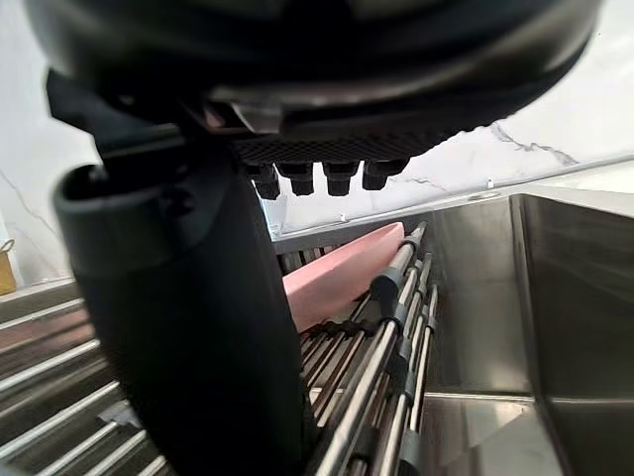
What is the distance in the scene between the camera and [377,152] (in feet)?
0.23

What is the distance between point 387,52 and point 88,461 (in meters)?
0.23

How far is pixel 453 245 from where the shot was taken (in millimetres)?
266

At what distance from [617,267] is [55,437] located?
29.3 cm

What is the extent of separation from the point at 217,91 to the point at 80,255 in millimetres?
32

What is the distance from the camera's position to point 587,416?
16.8 cm

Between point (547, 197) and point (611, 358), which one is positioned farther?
point (547, 197)

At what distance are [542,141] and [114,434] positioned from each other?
0.48 meters

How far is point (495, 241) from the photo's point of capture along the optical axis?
251mm

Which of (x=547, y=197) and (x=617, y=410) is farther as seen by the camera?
(x=547, y=197)

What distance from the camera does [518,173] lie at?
0.36m

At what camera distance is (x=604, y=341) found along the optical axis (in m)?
0.13

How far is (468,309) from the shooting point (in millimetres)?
271

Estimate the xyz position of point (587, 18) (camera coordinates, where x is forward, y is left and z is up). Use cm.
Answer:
(4.9, -4.6, 3.9)

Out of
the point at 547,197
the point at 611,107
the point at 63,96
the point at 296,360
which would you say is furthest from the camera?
the point at 611,107

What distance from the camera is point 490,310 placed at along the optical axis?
26.3cm

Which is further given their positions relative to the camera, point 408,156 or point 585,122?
point 585,122

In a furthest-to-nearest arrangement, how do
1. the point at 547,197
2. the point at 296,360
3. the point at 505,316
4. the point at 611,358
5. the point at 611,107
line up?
1. the point at 611,107
2. the point at 505,316
3. the point at 547,197
4. the point at 611,358
5. the point at 296,360

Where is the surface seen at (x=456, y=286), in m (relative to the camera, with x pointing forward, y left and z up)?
(0.271, -0.124, -0.037)

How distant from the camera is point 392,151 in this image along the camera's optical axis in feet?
0.23

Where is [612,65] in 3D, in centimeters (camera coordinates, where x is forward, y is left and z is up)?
(31.1, -32.2, 19.7)

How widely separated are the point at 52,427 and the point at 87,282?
0.659 feet

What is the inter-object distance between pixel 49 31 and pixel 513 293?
0.981 feet
